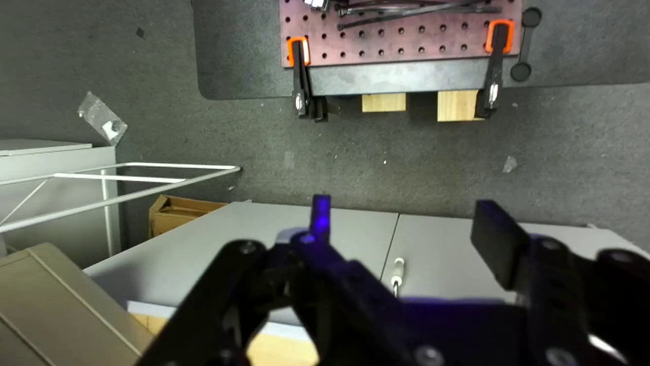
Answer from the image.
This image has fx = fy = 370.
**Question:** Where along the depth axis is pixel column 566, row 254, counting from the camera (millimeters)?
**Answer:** 117 mm.

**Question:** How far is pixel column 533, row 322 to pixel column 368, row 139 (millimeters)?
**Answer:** 1154 mm.

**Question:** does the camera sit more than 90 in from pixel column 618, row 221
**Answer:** No.

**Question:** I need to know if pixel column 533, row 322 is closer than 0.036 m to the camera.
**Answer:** No.

